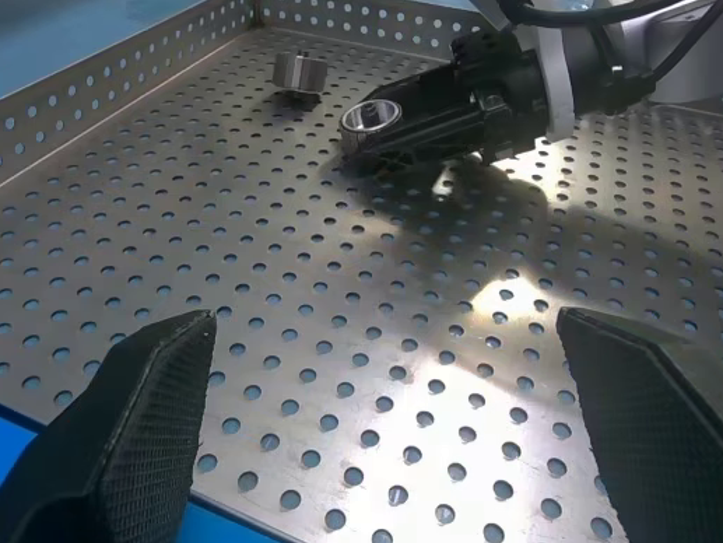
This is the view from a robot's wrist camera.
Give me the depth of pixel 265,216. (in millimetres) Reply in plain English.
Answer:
The depth of pixel 265,216 is 268 mm.
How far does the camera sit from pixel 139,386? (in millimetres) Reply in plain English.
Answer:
The depth of pixel 139,386 is 70 mm.
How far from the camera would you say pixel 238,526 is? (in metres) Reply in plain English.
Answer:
The camera sees pixel 238,526 at a depth of 0.101 m.
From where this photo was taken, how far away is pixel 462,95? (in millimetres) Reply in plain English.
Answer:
Pixel 462,95 has a depth from the camera of 276 mm.
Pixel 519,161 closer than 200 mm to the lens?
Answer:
No
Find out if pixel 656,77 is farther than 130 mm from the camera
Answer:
Yes
